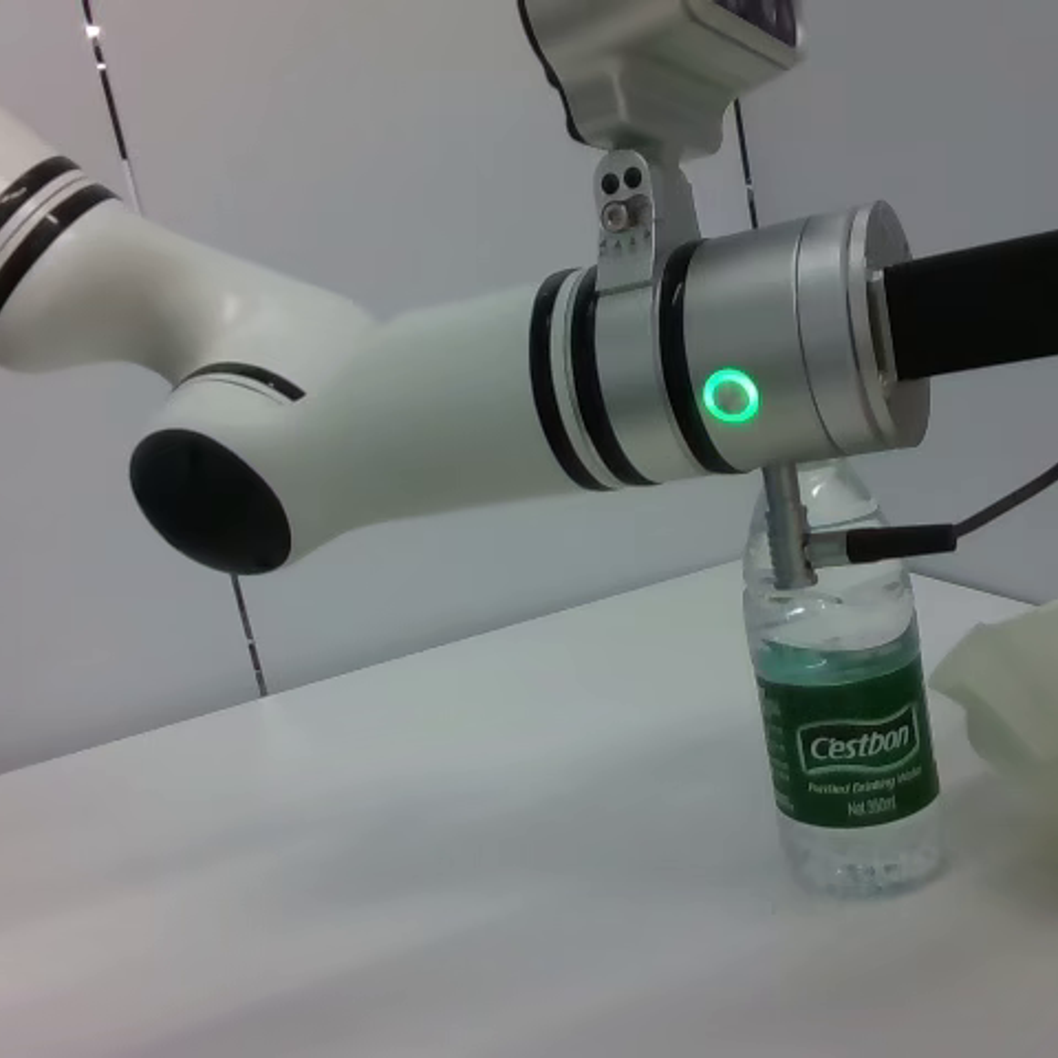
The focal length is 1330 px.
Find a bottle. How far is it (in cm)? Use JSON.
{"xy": [836, 644], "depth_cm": 45.6}
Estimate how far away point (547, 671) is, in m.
0.802
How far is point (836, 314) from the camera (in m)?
0.336
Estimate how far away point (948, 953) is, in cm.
43.8
